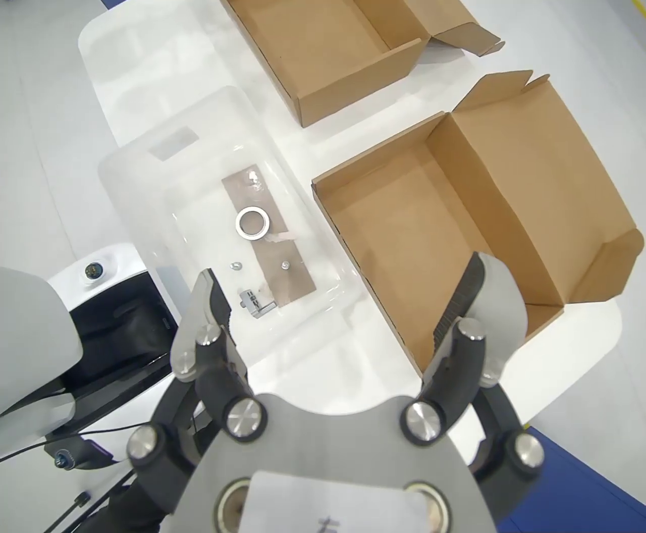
**What distance is the spot at (173, 76) from the camera at?**
372 millimeters.

**How much distance separates the camera from the spot at (316, 218)?**
372 millimeters.

**In this image, which is closer: the spot at (122, 364) or the spot at (294, 285)?**
The spot at (294, 285).

**From this vantage point, how far off is the spot at (115, 435)?**
618 millimeters.

**How far away from the viewer does the spot at (309, 254) sit?**
368 millimeters.

**distance camera the spot at (152, 440)**
63 millimeters.

